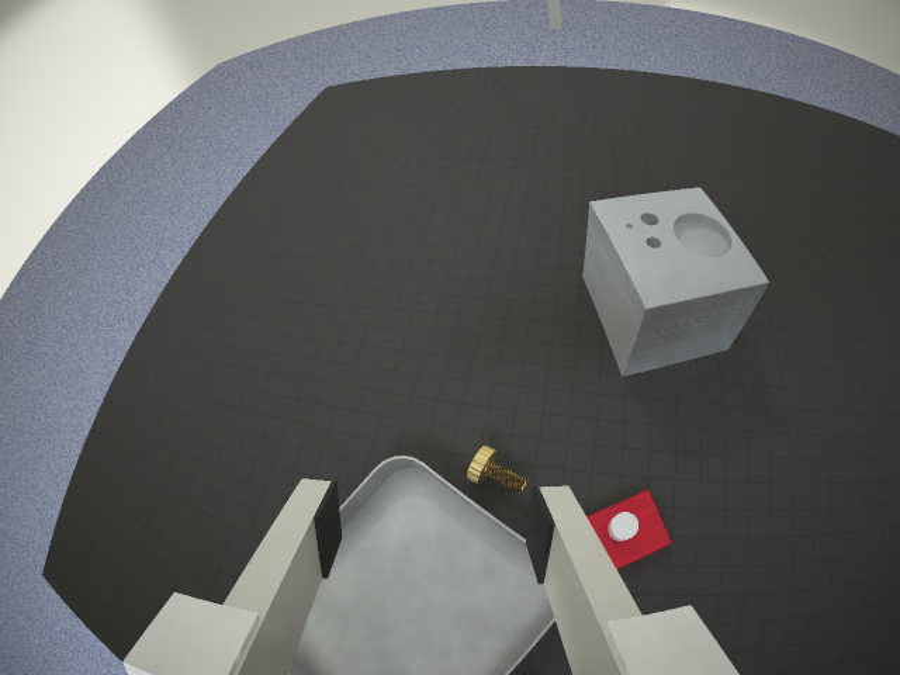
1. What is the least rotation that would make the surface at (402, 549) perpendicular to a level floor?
90 degrees
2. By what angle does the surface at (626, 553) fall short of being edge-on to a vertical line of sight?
90 degrees
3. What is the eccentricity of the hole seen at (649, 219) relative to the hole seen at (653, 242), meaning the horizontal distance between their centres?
23 millimetres
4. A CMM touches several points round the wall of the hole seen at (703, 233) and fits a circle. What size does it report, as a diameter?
42 millimetres
